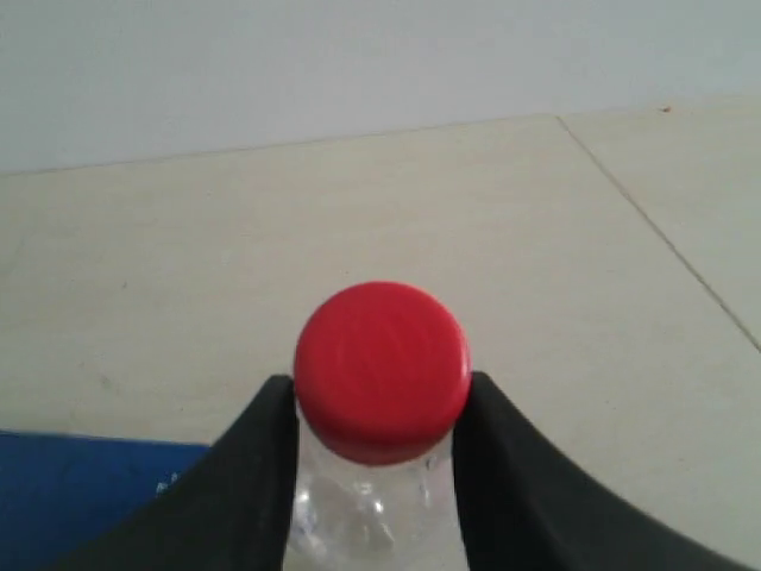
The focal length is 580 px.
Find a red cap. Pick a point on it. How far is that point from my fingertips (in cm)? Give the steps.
Where the fingertips would meet: pixel (376, 415), depth ≈ 12.0 cm
Red cap: pixel (382, 368), depth ≈ 10.0 cm
Forward = object depth − fingertip depth = 10.0 − 12.0 = -2.0 cm
Right of the fingertips ≈ 0.1 cm
Down from the fingertips ≈ -1.3 cm
Distance = √(forward² + right² + down²) = √((-2.0)² + 0.1² + (-1.3)²) = 2.4 cm
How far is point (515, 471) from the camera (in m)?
0.081
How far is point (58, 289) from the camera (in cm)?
39.3
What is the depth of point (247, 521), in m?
0.080
